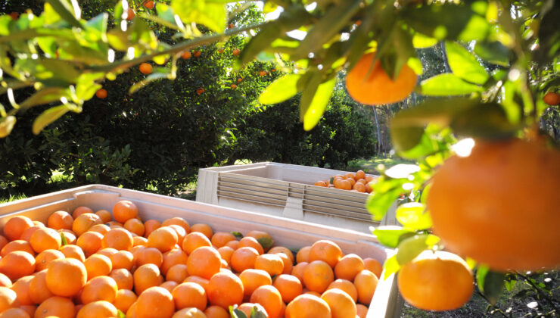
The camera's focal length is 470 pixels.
Quick one: depth of the harvest crate at (287, 194), in feet?

The harvest crate at (287, 194) has a depth from the camera of 7.3 ft.

What does the harvest crate at (287, 194) measure lengthwise, in feet?

The object referred to as the harvest crate at (287, 194) is roughly 3.2 ft long.

